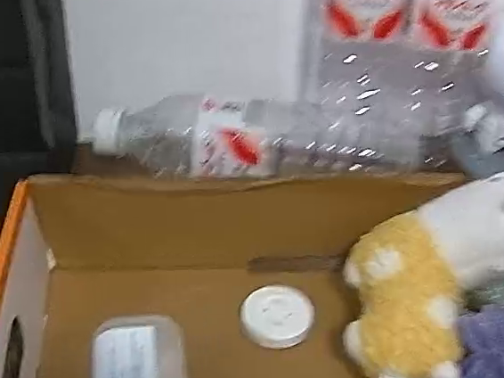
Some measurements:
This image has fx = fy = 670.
Q1. What's the distance between the white round lid at (275, 316) and the yellow-and-white plush toy at (439, 267)? In meters, please.
A1. 0.099 m

Q2. Grasp planning: width of the white round lid at (275, 316)? In meters, please.
A2. 0.044 m

Q3. Looking at this photo, what's the depth of the yellow-and-white plush toy at (439, 267)? In meters, please.
A3. 0.333 m

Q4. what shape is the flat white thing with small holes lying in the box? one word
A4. round

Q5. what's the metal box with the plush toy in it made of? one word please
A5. cardboard

Q6. Tell me the distance from the camera to the white round lid at (275, 316). In meters, please.
A6. 0.381 m

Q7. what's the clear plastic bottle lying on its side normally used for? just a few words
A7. holding drinks

